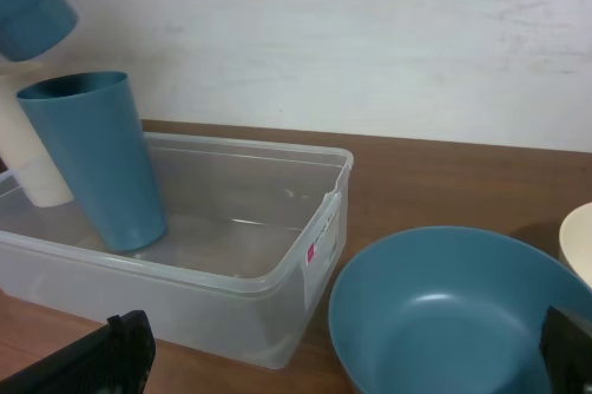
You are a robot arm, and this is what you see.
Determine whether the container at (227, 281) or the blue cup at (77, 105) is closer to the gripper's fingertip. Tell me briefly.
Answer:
The nearer one: the container.
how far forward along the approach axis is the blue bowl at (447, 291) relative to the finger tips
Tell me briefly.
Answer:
Something like 17.9 centimeters.
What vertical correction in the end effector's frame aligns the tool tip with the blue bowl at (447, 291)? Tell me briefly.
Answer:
Move 13.4 centimeters down.
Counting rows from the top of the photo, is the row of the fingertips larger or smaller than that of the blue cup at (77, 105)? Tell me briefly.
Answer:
The row number is larger for the fingertips.
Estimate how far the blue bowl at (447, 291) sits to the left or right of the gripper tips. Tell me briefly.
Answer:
Approximately 8.9 centimeters right.
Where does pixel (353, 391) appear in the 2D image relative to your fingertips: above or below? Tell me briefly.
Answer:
Pixel (353, 391) appears below the fingertips in the 2D image.
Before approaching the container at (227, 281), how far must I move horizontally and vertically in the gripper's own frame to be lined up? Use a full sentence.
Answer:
It's 6.6 centimeters left and 7.1 centimeters down in the gripper's frame.
